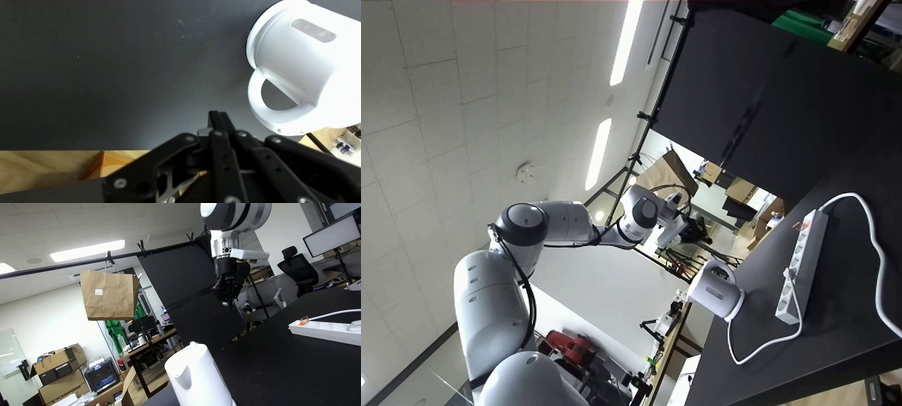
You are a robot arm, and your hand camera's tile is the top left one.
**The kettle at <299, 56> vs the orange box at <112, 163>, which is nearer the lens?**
Of the two, the kettle at <299, 56> and the orange box at <112, 163>, the one nearest the camera is the kettle.

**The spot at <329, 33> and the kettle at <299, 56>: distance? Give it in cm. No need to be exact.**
The 3D distance between the spot at <329, 33> and the kettle at <299, 56> comes to 4 cm.

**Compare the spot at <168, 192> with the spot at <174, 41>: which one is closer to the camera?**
In the depth comparison of the spot at <168, 192> and the spot at <174, 41>, the closer one is the spot at <168, 192>.

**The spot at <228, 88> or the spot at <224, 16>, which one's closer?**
Comparing the spot at <224, 16> and the spot at <228, 88>, the smaller distance from the camera belongs to the spot at <224, 16>.

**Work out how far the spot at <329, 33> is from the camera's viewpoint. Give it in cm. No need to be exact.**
The camera is separated from the spot at <329, 33> by 25 cm.

